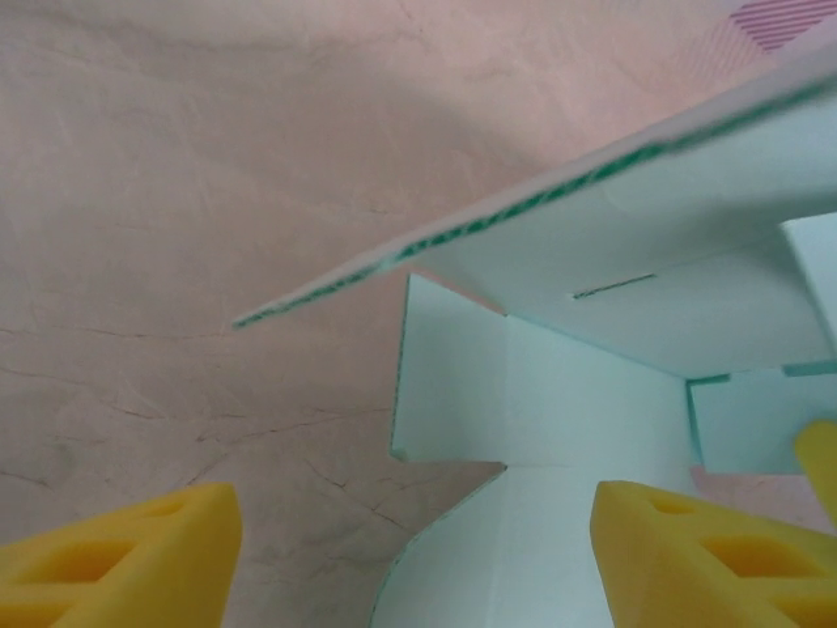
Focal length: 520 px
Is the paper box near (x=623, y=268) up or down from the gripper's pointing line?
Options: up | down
up
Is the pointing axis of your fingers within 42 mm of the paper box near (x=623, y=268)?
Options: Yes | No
No
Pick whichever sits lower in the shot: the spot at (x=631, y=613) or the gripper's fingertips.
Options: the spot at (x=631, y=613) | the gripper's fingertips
the spot at (x=631, y=613)
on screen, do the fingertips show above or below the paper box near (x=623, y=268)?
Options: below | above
below
